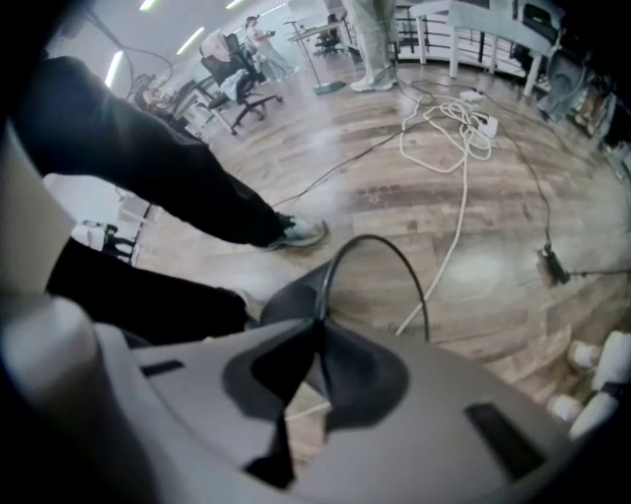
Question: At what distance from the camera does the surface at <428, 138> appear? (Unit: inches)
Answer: I'd estimate 19.0in.

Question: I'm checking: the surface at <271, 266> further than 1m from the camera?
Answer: No.

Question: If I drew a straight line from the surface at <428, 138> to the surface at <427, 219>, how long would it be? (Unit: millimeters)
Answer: Looks like 442mm.

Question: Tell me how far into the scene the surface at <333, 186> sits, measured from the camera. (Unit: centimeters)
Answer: Depth: 56.5cm.

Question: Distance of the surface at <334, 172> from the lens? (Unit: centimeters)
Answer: It's roughly 58.8cm from the lens.

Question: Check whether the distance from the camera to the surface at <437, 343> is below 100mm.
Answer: No.

